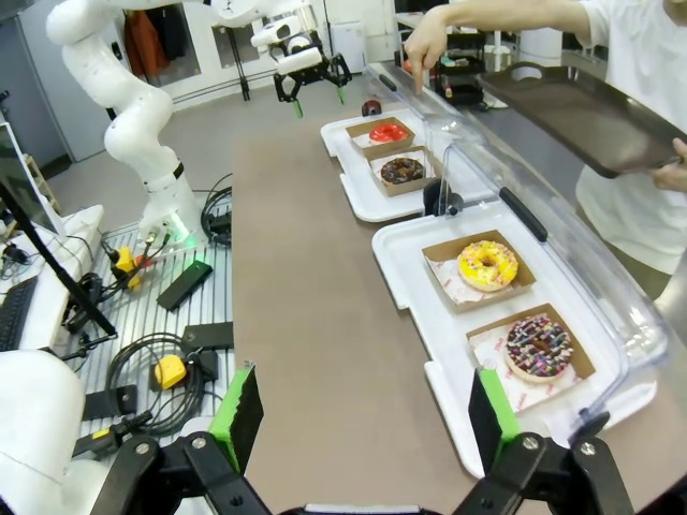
which one closer to camera, point x=471, y=71 or point x=636, y=187? Point x=636, y=187.
Find how much deeper point x=55, y=90 is than point x=350, y=256 in this image. Around 233 cm.
Please report the distance between the lens and point x=630, y=290. Around 33 cm.
Report the depth value at point x=614, y=65. Around 53 cm.
Tell me how far into the scene point x=133, y=261 sits, measured from the camera. Around 91 cm.
Say how far point x=630, y=290 is from point x=614, y=65. Around 48 cm.
How far apart are point x=636, y=187 and point x=55, y=90 in real space, point to point? Around 471 cm.
